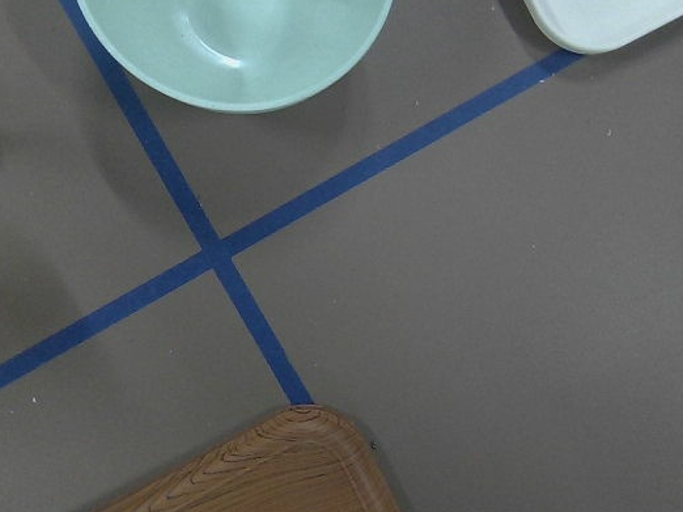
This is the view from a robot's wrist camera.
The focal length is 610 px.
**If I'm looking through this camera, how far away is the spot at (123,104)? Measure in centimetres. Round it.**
29 cm

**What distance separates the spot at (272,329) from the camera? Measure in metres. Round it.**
0.30 m

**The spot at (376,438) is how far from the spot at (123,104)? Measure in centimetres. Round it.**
21 cm

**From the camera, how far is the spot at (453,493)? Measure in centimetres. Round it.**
31 cm

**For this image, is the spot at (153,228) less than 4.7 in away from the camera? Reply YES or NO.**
NO

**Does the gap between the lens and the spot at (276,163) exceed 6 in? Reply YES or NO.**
YES

